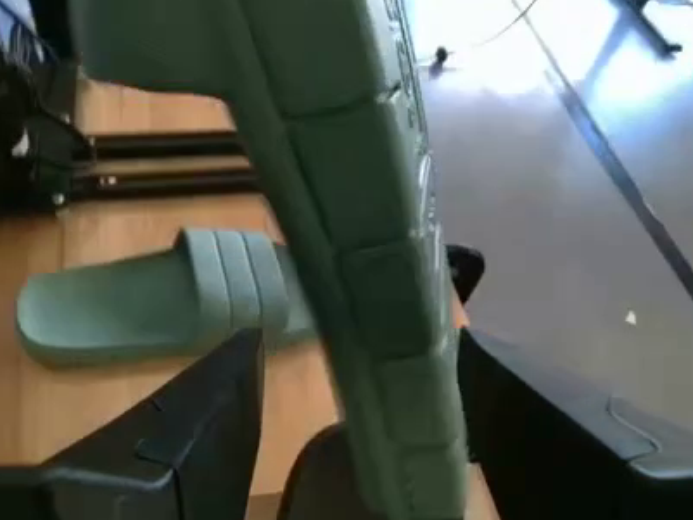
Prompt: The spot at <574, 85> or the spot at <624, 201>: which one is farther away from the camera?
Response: the spot at <574, 85>

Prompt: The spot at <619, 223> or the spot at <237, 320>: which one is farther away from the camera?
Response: the spot at <619, 223>

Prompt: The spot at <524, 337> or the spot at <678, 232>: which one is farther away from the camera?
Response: the spot at <678, 232>

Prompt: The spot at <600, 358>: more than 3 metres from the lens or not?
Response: no

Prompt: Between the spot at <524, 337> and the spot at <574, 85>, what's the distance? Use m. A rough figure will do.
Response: 1.5 metres

